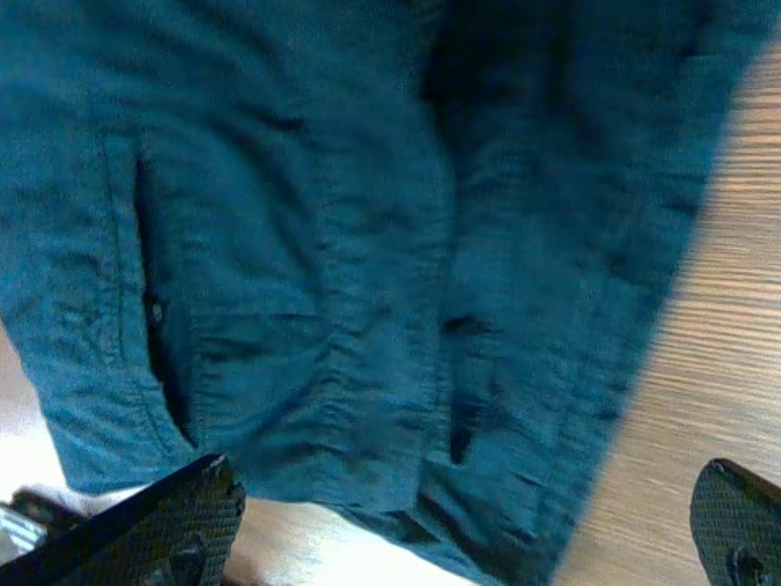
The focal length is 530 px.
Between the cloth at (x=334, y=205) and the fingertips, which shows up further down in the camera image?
The fingertips.

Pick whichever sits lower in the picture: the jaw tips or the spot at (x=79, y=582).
The spot at (x=79, y=582).

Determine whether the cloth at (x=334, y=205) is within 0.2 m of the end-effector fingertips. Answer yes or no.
Yes.

